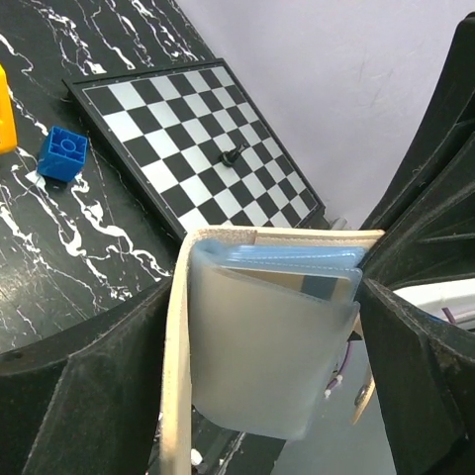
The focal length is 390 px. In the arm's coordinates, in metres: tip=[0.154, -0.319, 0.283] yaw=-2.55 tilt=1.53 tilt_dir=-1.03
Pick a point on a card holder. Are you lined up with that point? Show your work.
Card holder: pixel (267, 340)
Going straight down, the gripper lands at: (36, 405)
Offset right in the picture ~ 0.010 m
Offset up in the picture ~ -0.015 m, ignoring height (the point only appears above the landing spot because of the viewpoint)
Picture right, in the arm's axes = (cos(yaw), sin(yaw)) = (cos(-2.55), sin(-2.55)) = (-0.830, -0.558)
Picture up, in the arm's axes = (-sin(yaw), cos(yaw)) = (0.558, -0.830)
Move = offset right * picture right + offset up * picture up = 0.010 * (-0.830, -0.558) + (-0.015) * (0.558, -0.830) = (-0.017, 0.007) m
New position = tip + move = (0.154, -0.319) + (-0.017, 0.007) = (0.137, -0.312) m
Length of the move = sqrt((-0.017)**2 + 0.007**2) = 0.018 m
Lined up (within 0.02 m)? 0.018 < 0.02, so yes
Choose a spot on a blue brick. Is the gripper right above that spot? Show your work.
Blue brick: pixel (62, 150)
Going straight down, the gripper lands at: (36, 405)
Offset right in the picture ~ -0.064 m, ignoring height (the point only appears right of the landing spot because of the viewpoint)
Offset up in the picture ~ 0.210 m
Picture right, in the arm's axes = (cos(yaw), sin(yaw)) = (cos(-2.55), sin(-2.55)) = (-0.830, -0.558)
Picture up, in the arm's axes = (-sin(yaw), cos(yaw)) = (0.558, -0.830)
Move = offset right * picture right + offset up * picture up = -0.064 * (-0.830, -0.558) + 0.210 * (0.558, -0.830) = (0.170, -0.139) m
New position = tip + move = (0.154, -0.319) + (0.170, -0.139) = (0.324, -0.458) m
Length of the move = sqrt(0.170**2 + (-0.139)**2) = 0.220 m
Lined up (within 0.02 m)? 0.220 >= 0.02, so no
